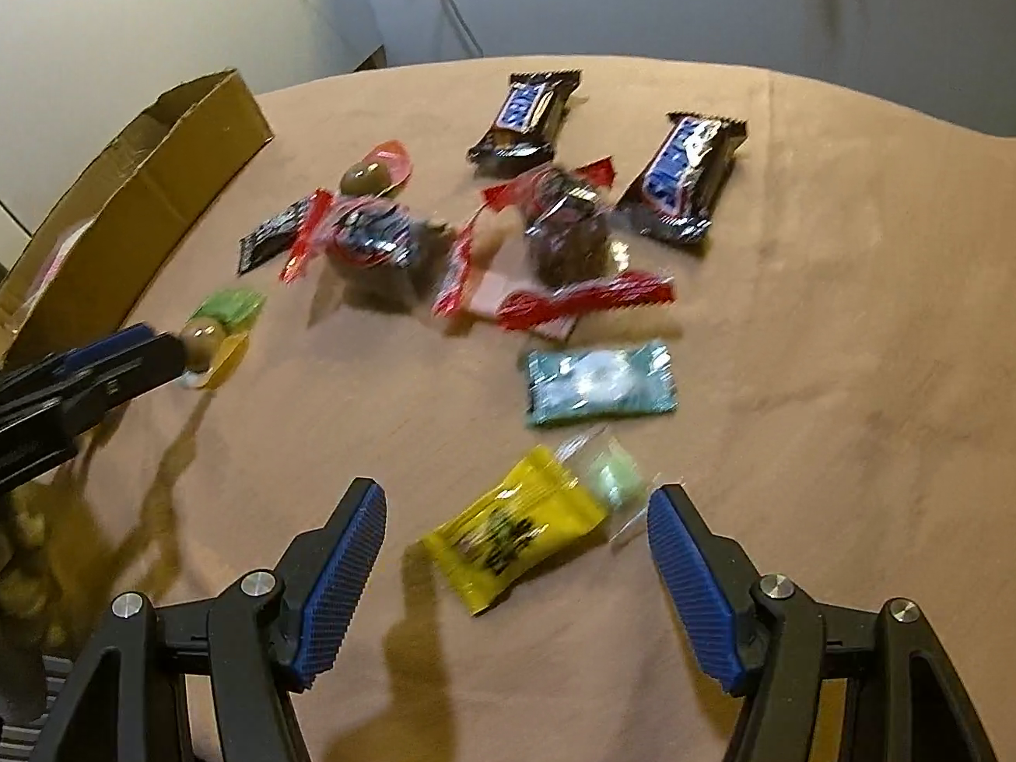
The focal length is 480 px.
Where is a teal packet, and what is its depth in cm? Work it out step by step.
Position in the image: (572, 382)
Endpoints: (528, 389), (672, 377)
Size in pixels = sqrt((672 - 528)**2 + (389 - 377)**2) = 144 px
Physical size ~ 4.6 cm
Distance = focal length * physical size / size in pixels = 480 * 4.6 / 144 = 15.3 cm
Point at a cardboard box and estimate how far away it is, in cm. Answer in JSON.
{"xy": [166, 167], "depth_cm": 22.3}
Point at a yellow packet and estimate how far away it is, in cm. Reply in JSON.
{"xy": [537, 512], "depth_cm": 12.4}
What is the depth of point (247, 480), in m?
0.16
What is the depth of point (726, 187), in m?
0.18
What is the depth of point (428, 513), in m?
0.14
